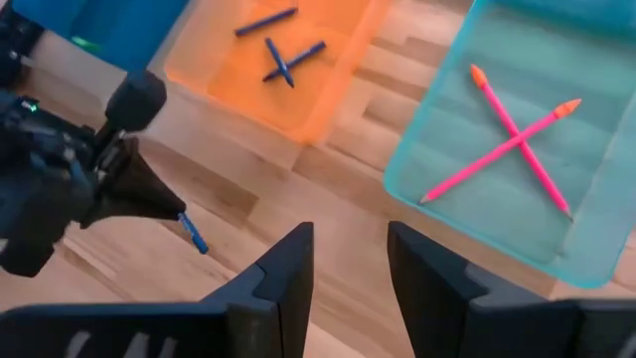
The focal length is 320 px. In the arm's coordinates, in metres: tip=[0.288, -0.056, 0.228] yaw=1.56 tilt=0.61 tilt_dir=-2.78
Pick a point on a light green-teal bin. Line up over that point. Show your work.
Light green-teal bin: at (517, 215)
Where the gripper would land: (390, 243)
Error right in the picture ≈ 0.126 m
Error up in the picture ≈ 0.028 m
Picture right, in the arm's axes = (cos(yaw), sin(yaw)) = (cos(1.56), sin(1.56)) = (0.011, 1.000)
Picture up, in the arm's axes = (-sin(yaw), cos(yaw)) = (-1.000, 0.011)
Move = error right × picture right + error up × picture up = 0.126 × (0.011, 1.000) + 0.028 × (-1.000, 0.011) = (-0.027, 0.126) m
Goal = tip + move = (0.288, -0.056) + (-0.027, 0.126) = (0.261, 0.070) m
Length of the move = √((-0.027)² + 0.126²) = 0.129 m
Lined up before the move (within 0.02 m)? 0.129 ≥ 0.02, so no
